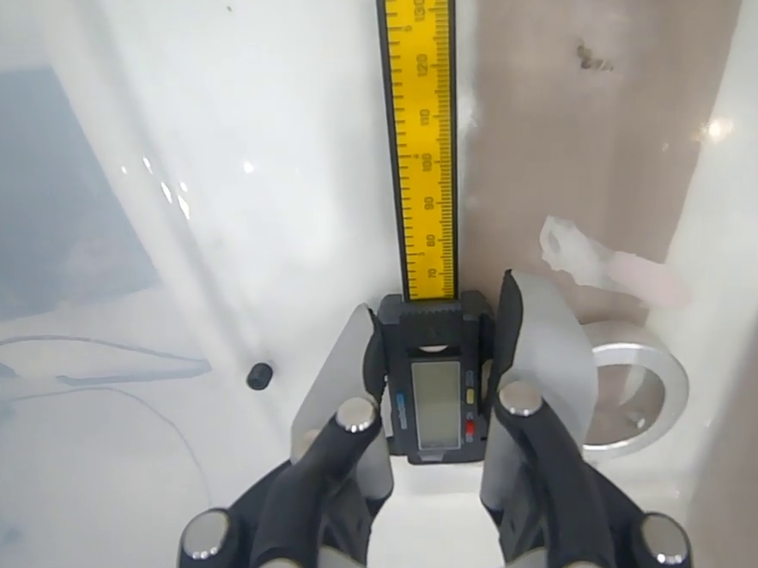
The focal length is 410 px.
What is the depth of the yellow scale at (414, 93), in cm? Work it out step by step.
Real size ≈ 1.4 cm
Opposite edges: (387, 90), (452, 86)
Size in pixels = √((452 − 387)² + (90 − 86)²) = 65 px
Depth = focal length × real size ÷ size in pixels = 410 × 1.4 ÷ 65 = 8.8 cm
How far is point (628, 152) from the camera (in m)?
0.10
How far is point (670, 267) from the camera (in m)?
0.12
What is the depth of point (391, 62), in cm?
8.2
